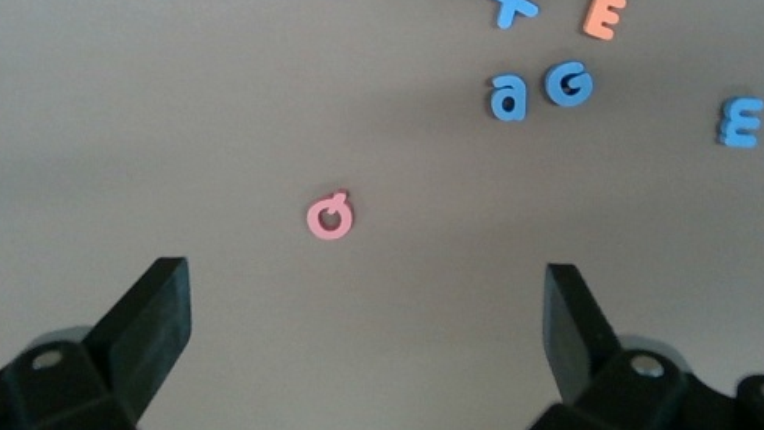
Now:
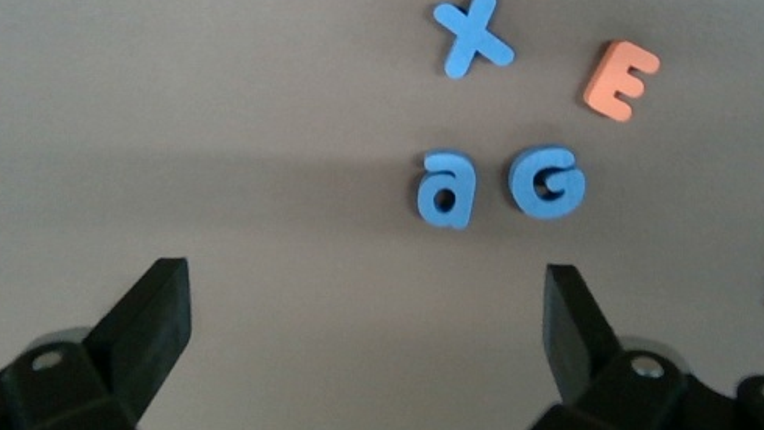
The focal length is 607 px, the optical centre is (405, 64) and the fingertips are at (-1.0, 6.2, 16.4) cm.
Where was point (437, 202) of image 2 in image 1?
[504, 106]
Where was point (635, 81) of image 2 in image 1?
[613, 14]
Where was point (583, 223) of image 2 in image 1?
[594, 106]
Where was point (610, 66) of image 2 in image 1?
[596, 7]
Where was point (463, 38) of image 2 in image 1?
[506, 3]
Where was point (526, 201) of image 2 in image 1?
[558, 97]
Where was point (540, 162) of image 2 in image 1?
[563, 72]
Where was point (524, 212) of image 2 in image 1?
[558, 104]
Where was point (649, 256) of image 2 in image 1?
[637, 121]
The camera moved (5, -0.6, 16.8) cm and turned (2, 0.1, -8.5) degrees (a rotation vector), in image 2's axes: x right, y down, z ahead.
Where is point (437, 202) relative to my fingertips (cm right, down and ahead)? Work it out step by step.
Match in image 1: (504, 106)
Lens distortion: small
With the camera's turn undone = (504, 106) rotated by (-2, -0.1, 8.5) degrees = (494, 141)
Shift in y = 141 − 202 = -61 px
Pixels from centre = 141 − 64 = 77 px
Depth = (focal length × move down − pixels from centre × move ahead) ÷ shift = (607 × (-0.6) − 77 × 16.8) ÷ (-61) = (-364.2 − 1293.6) ÷ (-61) = -1657.8 ÷ (-61) = 27.2 cm
Right of the camera = (x − centre x) × depth ÷ focal length = (437 − 405) × 27.2 ÷ 607 = 1.4 cm
Down from the camera = (y − centre y) × depth ÷ focal length = (202 − 64) × 27.2 ÷ 607 = 6.2 cm
Offset = (right, down, depth) − fingertips = (1.4, 6.2, 27.2) − (-1.0, 6.2, 16.4) = (2.4, 0.0, 10.8) cm
Between the fingers? no
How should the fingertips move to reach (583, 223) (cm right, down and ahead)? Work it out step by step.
Match in image 1: (594, 106)
Lens distortion: small
With the camera's turn undone = (594, 106) rotated by (-2, -0.1, 8.5) degrees = (584, 155)
Shift in y = 155 − 223 = -68 px
Pixels from centre = 155 − 64 = 91 px
Depth = (focal length × move down − pixels from centre × move ahead) ÷ shift = (607 × (-0.6) − 91 × 16.8) ÷ (-68) = (-364.2 − 1528.8) ÷ (-68) = -1893 ÷ (-68) = 27.8 cm
Right of the camera = (x − centre x) × depth ÷ focal length = (583 − 405) × 27.8 ÷ 607 = 8.2 cm
Down from the camera = (y − centre y) × depth ÷ focal length = (223 − 64) × 27.8 ÷ 607 = 7.3 cm
Offset = (right, down, depth) − fingertips = (8.2, 7.3, 27.8) − (-1.0, 6.2, 16.4) = (9.2, 1.1, 11.4) cm
Between the fingers? no
